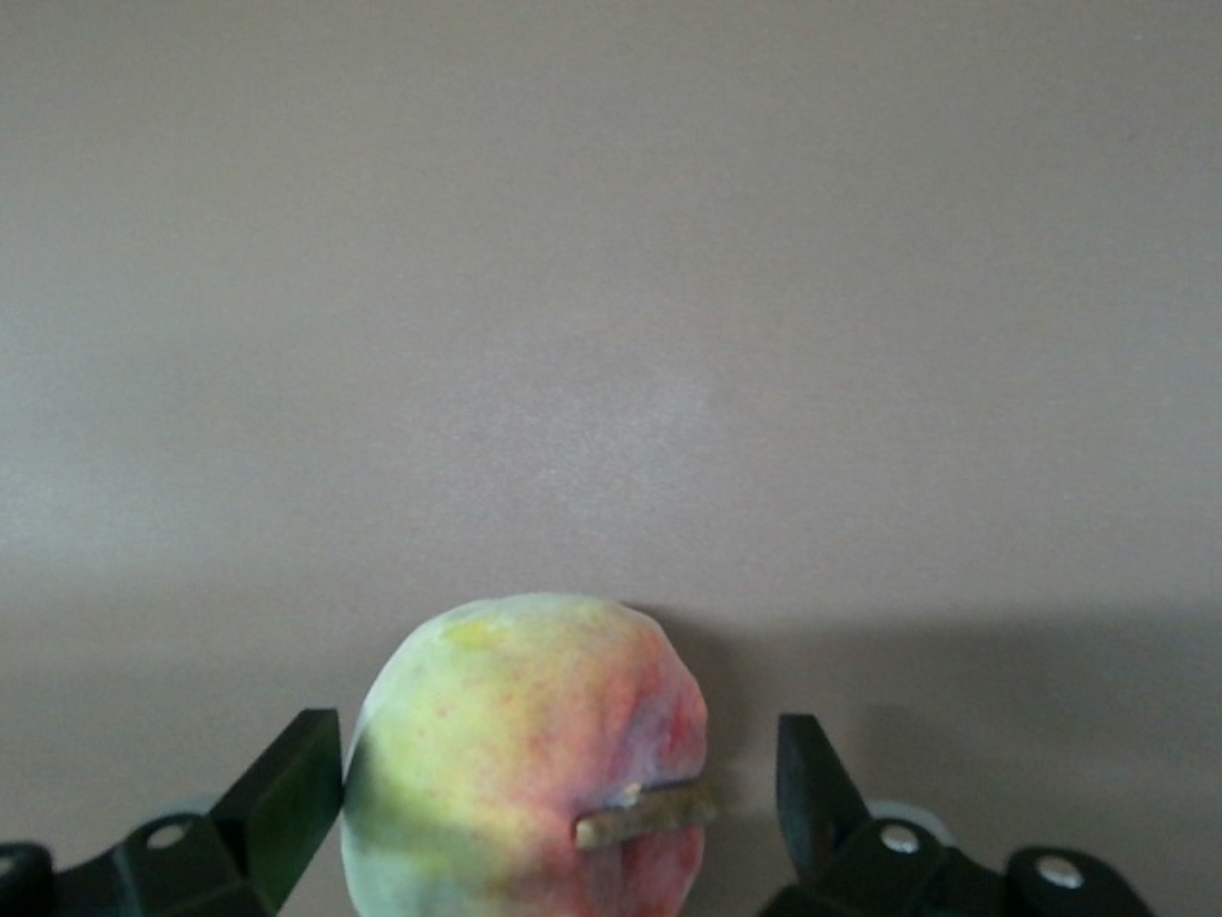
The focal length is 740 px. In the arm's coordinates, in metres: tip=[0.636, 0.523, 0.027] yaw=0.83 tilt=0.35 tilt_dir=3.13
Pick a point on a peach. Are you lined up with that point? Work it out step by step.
Peach: at (527, 755)
Spot straight below the gripper: (567, 730)
Offset right in the image ≈ 0.004 m
Offset up in the image ≈ 0.002 m
Image right, in the arm's axes = (cos(yaw), sin(yaw)) = (cos(0.83), sin(0.83)) = (0.675, 0.738)
Image up, in the arm's axes = (-sin(yaw), cos(yaw)) = (-0.738, 0.675)
Move = offset right × image right + offset up × image up = 0.004 × (0.675, 0.738) + 0.002 × (-0.738, 0.675) = (0.001, 0.004) m
Goal = tip + move = (0.636, 0.523) + (0.001, 0.004) = (0.637, 0.527) m
Length of the move = √(0.001² + 0.004²) = 0.004 m
Lined up (within 0.02 m)? 0.004 < 0.02, so yes
